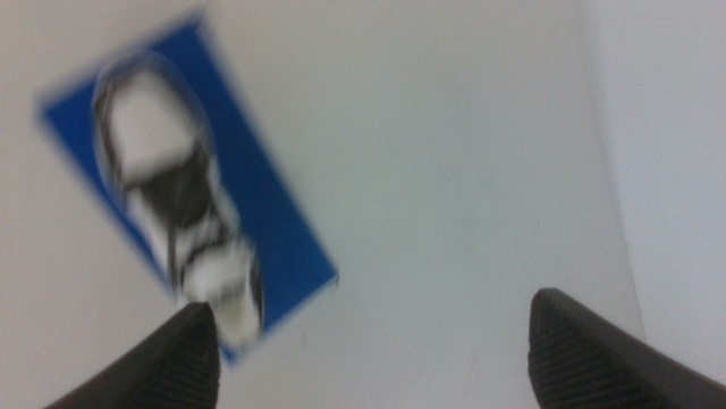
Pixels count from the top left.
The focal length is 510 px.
How far is the shoe seen at (154, 147) from the fingertips, broken down into sideways, up-down and forward-back? (Unit: cm) Reply in plain English.
The move is 10.9 centimetres to the left, 0.2 centimetres up and 15.4 centimetres forward.
